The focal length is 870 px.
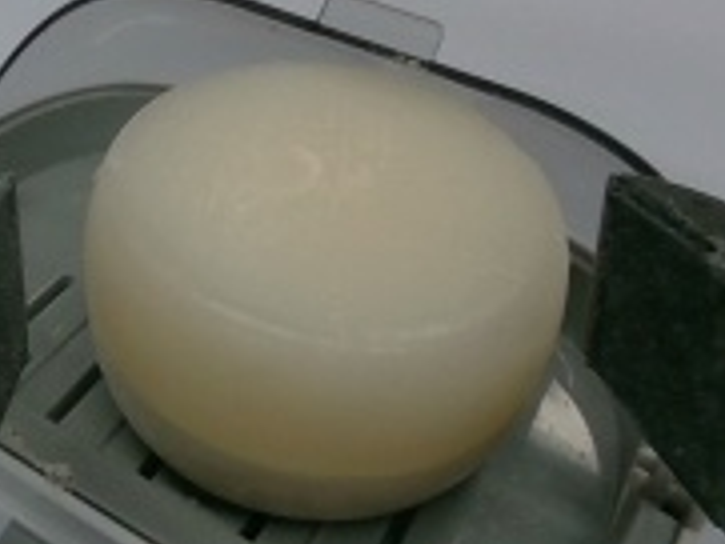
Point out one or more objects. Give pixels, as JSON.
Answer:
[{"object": "cream soap", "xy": [326, 282]}]

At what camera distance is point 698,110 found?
0.20 metres

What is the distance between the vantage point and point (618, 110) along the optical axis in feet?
0.64

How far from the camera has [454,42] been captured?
0.21 m

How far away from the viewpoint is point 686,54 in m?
0.20

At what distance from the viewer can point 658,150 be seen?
0.628 ft

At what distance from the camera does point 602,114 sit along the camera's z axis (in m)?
0.20

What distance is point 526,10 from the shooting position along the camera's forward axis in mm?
210
